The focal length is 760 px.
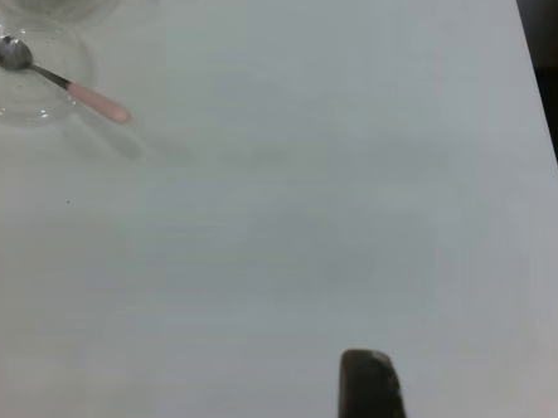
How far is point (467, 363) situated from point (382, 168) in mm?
142

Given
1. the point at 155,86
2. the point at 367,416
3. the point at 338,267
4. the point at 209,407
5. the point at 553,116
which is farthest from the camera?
the point at 553,116

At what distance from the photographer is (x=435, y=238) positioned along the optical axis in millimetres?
513

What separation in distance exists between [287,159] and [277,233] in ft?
0.189

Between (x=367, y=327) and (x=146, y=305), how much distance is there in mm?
138

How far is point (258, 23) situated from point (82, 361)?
286 mm

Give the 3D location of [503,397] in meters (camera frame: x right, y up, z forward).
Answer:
(0.133, -0.112, 0.469)

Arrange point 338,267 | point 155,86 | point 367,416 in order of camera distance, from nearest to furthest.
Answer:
point 367,416 → point 338,267 → point 155,86

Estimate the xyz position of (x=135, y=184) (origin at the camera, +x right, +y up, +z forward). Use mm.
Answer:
(-97, 17, 514)

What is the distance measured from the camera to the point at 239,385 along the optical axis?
0.458m

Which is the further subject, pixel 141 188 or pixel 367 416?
pixel 141 188

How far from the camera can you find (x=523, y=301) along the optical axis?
49.8cm

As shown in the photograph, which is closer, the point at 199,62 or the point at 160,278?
the point at 160,278

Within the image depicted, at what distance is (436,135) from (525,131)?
6.4 cm

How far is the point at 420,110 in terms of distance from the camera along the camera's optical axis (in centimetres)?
55.9

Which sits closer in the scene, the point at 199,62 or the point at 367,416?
the point at 367,416

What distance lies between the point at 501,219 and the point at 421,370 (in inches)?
4.80

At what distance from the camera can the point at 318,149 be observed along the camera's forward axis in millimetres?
538

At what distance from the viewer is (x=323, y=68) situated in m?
0.570

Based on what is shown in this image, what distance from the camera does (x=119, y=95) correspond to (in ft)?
1.790

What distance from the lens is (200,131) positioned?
1.761 feet

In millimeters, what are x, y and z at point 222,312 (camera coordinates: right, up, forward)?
(-35, -65, 478)

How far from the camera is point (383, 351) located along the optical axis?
1.559 ft
